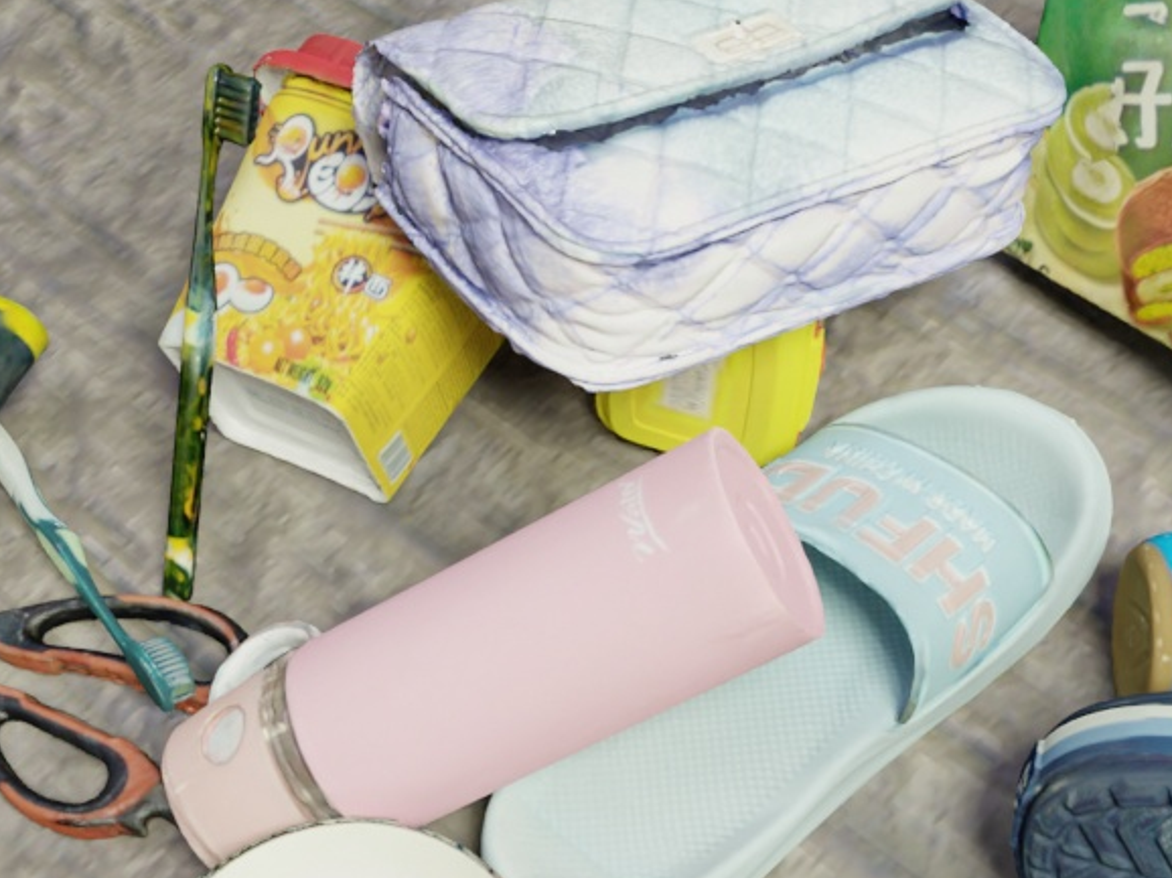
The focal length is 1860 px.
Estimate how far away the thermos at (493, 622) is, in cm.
55.1
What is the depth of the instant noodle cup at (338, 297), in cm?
65.7
